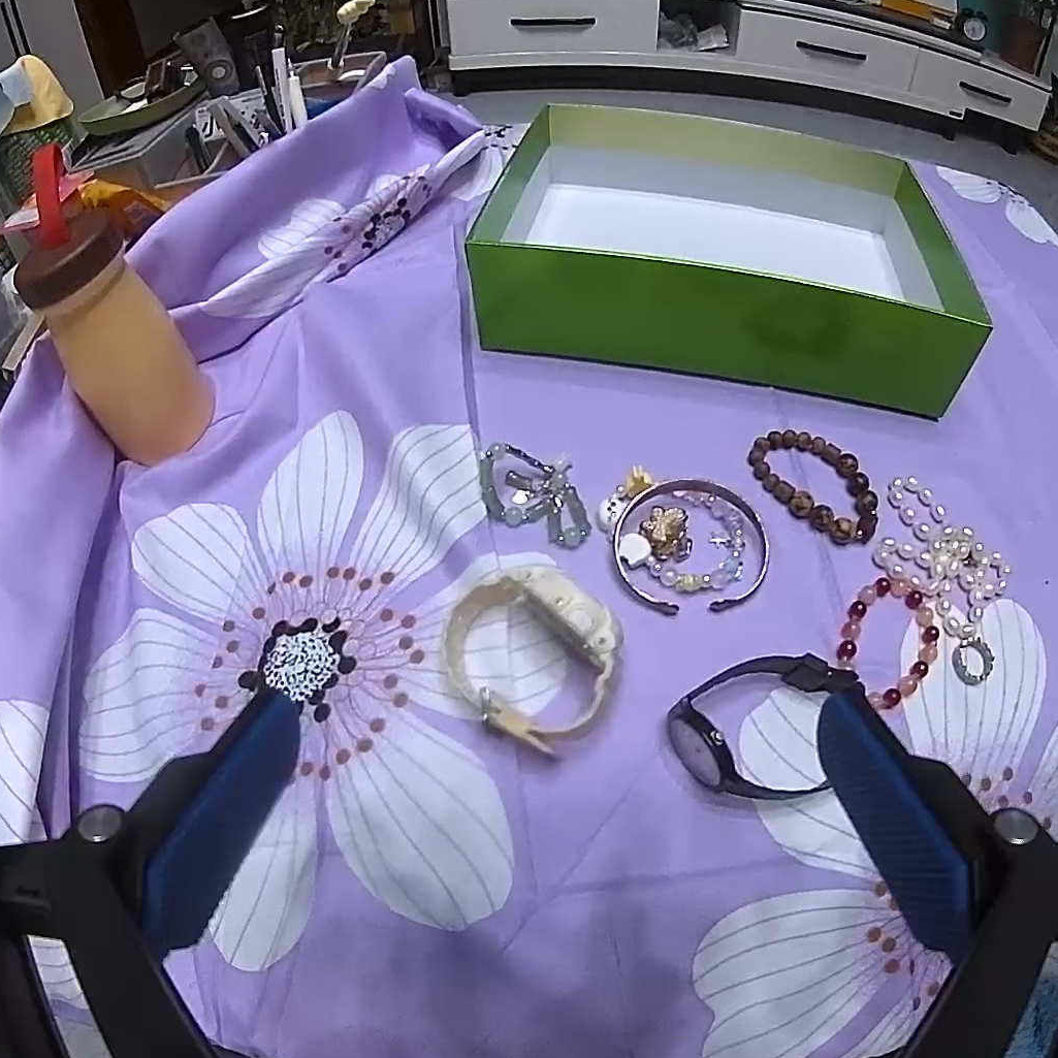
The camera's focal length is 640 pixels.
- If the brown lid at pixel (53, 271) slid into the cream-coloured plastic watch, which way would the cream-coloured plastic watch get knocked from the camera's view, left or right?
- Right
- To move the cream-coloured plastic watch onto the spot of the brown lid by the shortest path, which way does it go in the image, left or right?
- Left
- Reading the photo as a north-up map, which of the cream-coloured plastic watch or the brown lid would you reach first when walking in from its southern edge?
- The cream-coloured plastic watch
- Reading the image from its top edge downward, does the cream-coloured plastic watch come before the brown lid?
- No
